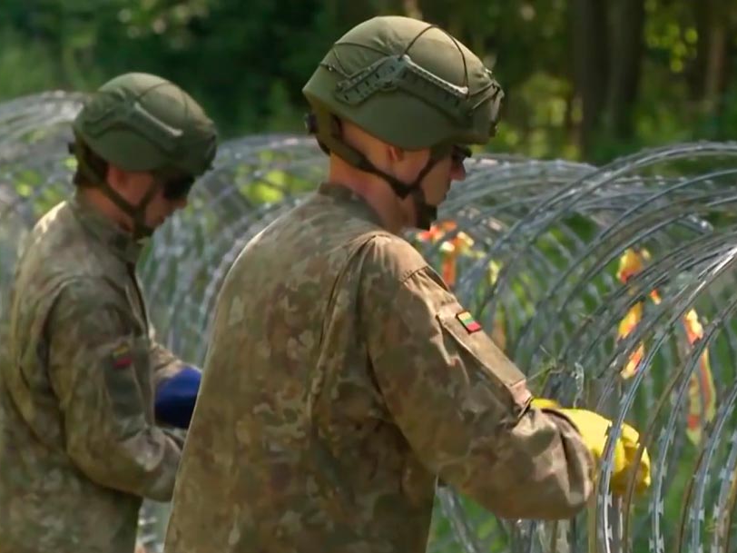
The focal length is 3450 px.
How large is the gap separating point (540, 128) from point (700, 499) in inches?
1697

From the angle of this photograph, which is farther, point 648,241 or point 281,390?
point 648,241

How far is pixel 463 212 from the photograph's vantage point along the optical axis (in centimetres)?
1312

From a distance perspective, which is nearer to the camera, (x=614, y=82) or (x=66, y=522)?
(x=66, y=522)

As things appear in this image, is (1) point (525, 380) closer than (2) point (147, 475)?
Yes

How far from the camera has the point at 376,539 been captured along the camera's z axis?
6.87 meters

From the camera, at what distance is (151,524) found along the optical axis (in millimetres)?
13831

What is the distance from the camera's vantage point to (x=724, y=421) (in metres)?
7.59

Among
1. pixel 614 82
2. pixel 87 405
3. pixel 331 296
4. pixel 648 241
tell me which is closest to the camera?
pixel 331 296

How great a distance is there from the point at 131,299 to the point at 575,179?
1.85m

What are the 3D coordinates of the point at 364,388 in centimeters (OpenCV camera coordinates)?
(-1, 21, 660)

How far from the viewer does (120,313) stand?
9137 mm

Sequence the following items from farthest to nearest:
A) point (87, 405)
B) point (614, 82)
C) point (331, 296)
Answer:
point (614, 82), point (87, 405), point (331, 296)

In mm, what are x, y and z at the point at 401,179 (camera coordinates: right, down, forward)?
(66, -194, 6891)

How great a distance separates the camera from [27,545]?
31.0ft

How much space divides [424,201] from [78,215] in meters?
2.65

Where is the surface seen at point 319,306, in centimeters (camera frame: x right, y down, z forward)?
(-10, 6, 667)

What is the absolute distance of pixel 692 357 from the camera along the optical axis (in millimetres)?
7434

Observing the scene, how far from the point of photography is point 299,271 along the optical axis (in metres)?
6.73

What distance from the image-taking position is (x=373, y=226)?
267 inches

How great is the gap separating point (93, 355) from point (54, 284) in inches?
10.8

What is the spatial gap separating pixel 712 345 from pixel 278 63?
125ft

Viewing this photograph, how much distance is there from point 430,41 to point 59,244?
2.67m
